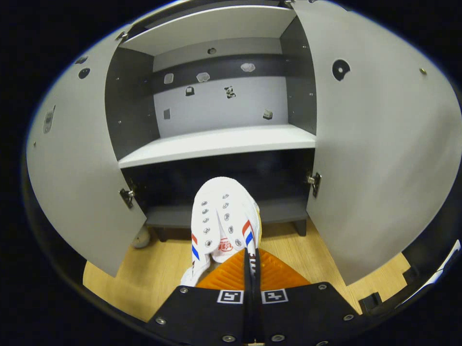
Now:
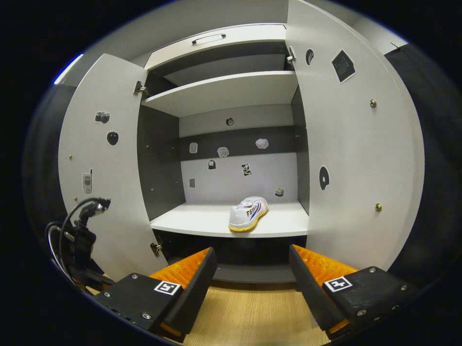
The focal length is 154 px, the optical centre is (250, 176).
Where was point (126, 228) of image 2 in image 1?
moved
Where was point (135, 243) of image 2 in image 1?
moved
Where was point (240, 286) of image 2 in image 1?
hidden
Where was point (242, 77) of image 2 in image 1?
moved
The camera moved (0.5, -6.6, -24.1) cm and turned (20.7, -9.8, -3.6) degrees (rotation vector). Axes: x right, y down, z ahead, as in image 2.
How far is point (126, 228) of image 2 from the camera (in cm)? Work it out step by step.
In image 1: it moved, so can't triangulate
Depth by eye ≈ 28.2 cm
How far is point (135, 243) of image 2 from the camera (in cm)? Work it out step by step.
In image 1: it moved, so can't triangulate
Depth by eye ≈ 29.6 cm
